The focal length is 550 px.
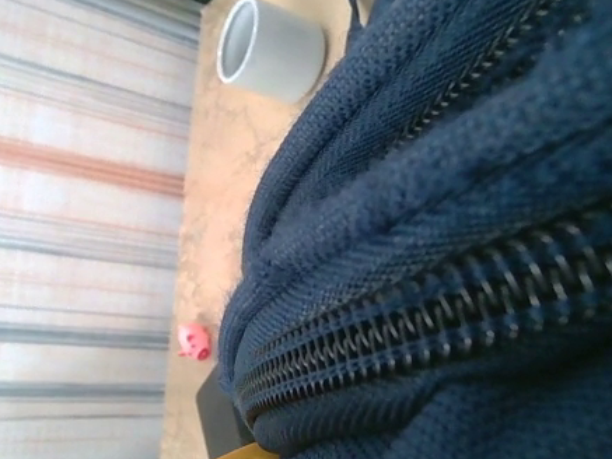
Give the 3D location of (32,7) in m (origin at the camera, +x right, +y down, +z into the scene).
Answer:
(-0.344, -0.278, 0.704)

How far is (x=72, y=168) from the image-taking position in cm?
72.0

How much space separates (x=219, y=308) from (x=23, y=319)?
26.7cm

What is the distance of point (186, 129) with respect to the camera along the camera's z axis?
2.651ft

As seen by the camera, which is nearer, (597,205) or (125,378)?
(597,205)

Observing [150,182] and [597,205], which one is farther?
[150,182]

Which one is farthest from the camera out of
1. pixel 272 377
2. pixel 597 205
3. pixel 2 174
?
pixel 2 174

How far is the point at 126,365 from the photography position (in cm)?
73.6

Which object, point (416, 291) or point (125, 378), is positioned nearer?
point (416, 291)

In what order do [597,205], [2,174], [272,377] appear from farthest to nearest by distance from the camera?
1. [2,174]
2. [272,377]
3. [597,205]

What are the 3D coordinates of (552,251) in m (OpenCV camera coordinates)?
(0.021, 0.002, 0.048)

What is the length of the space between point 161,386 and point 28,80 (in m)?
0.438

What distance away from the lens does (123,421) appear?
72.7 cm

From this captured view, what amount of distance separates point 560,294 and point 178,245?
769 millimetres

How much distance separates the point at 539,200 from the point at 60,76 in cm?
77.7

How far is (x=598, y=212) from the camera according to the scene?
0.046 meters

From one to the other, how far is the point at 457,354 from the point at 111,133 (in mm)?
765

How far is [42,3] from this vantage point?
710 millimetres

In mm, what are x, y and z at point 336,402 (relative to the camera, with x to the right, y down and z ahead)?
(3, 20, 62)

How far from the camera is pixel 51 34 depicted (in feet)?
2.344

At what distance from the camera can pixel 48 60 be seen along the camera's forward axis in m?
0.712

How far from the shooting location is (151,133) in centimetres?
78.1

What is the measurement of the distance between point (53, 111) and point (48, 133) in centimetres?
3.1
